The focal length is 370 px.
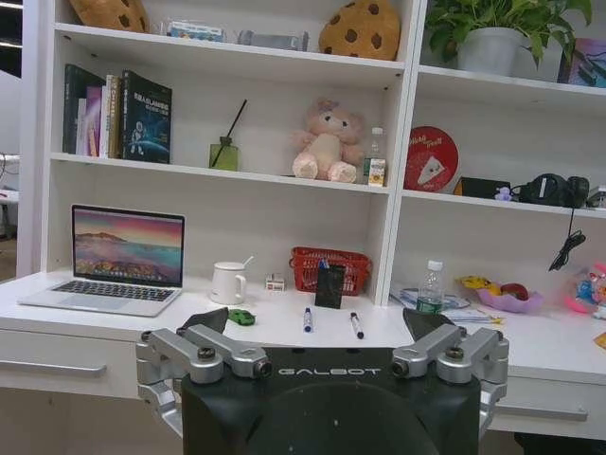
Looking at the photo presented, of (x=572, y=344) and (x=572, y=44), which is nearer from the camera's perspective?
(x=572, y=344)

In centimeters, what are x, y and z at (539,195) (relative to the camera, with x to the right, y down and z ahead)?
(72.4, -10.4, 111.0)

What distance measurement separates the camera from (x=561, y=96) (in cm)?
108.9

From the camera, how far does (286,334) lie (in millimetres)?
804

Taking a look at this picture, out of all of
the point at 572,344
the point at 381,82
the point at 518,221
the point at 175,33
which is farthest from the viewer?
the point at 518,221

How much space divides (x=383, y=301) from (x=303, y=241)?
0.361 meters

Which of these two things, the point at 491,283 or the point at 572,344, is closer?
the point at 572,344

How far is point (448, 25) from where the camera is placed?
1102mm

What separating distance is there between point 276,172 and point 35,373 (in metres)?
0.825

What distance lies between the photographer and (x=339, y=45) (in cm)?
112.5

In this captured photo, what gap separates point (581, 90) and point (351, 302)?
0.890 m

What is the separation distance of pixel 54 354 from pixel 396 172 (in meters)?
0.918

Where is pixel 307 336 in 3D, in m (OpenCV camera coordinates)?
(0.018, 0.231, 0.799)

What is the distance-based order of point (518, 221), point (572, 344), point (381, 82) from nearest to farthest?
point (572, 344) → point (381, 82) → point (518, 221)

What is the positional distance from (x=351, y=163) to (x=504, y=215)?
56.3 cm

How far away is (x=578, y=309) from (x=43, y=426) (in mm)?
1778

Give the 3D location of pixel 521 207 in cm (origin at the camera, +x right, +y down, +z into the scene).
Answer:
(63.8, -6.6, 105.8)

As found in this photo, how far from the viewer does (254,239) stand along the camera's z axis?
1.294 meters

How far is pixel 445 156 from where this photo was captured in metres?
1.200

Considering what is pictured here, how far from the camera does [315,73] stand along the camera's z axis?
1118 millimetres

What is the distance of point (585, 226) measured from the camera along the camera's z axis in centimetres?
129.3

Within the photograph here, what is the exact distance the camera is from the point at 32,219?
1.279 meters

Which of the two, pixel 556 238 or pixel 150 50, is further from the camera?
pixel 556 238
